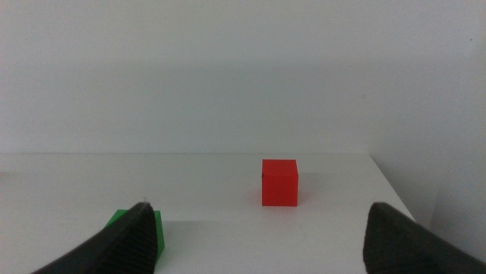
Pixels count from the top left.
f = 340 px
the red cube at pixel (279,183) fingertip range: 0.35 m
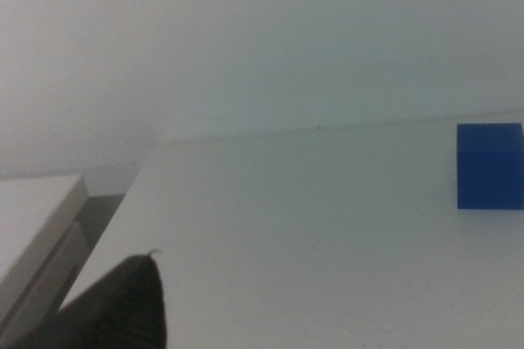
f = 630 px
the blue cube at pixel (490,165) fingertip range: 0.37 m
